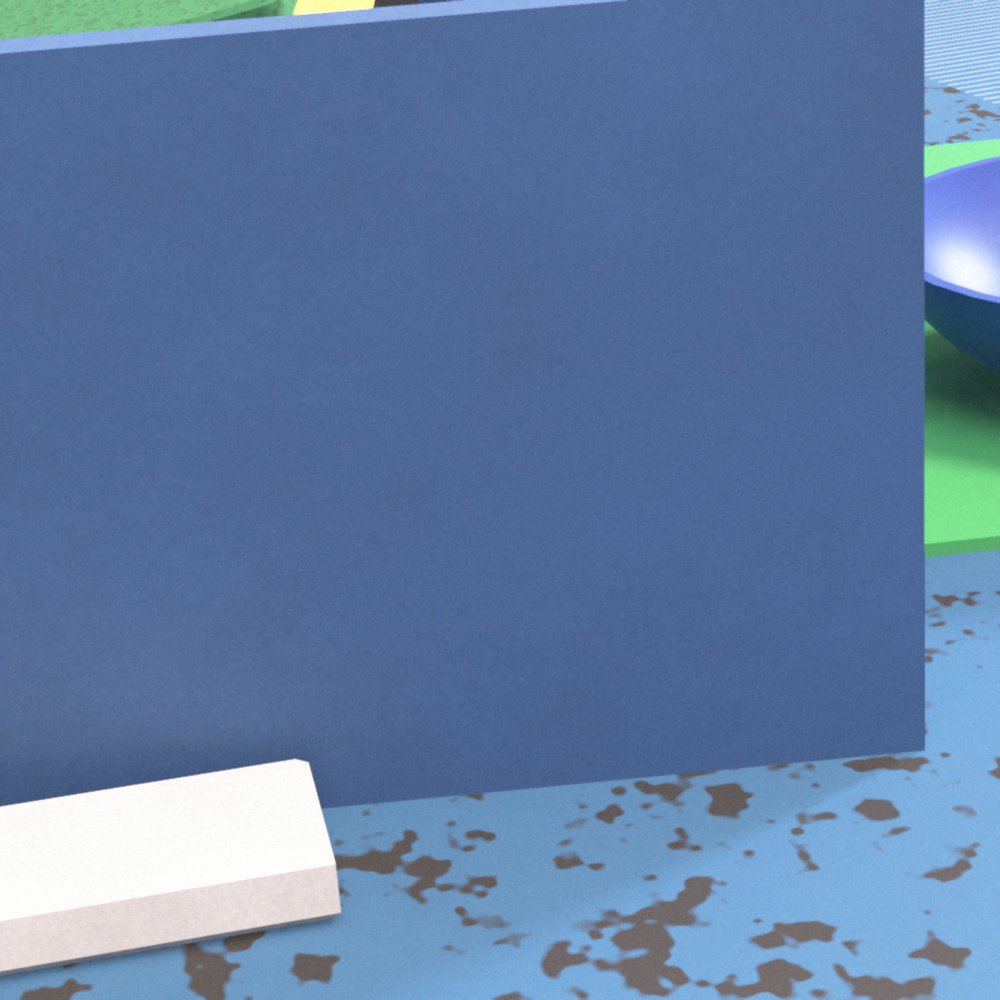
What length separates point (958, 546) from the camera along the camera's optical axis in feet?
1.413

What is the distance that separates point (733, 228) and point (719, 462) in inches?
1.40

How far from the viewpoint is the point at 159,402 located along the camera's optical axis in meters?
0.336

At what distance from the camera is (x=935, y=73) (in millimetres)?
3658

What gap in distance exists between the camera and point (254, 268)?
12.95 inches

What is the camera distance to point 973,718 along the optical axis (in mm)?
374

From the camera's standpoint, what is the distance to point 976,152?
670 millimetres

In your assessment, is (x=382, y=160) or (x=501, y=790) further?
(x=501, y=790)

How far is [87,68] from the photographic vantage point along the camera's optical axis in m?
0.317

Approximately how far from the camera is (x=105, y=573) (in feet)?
1.133

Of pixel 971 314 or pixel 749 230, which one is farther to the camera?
pixel 971 314

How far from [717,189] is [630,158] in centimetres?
1.3

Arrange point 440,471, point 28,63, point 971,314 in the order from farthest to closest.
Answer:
point 971,314 > point 440,471 > point 28,63

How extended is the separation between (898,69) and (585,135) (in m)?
0.044

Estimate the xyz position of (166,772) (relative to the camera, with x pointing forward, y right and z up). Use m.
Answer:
(0.359, -0.051, -0.041)

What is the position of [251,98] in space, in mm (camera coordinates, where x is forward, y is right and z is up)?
(320, -34, 54)

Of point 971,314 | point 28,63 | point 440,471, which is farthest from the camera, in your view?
point 971,314

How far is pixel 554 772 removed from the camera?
0.363m

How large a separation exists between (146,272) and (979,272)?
25.5cm

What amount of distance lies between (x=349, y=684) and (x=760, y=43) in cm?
11.2

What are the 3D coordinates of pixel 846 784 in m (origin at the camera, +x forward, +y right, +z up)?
(0.358, 0.053, -0.043)

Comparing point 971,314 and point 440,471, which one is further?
point 971,314

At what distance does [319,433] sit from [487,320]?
0.029m
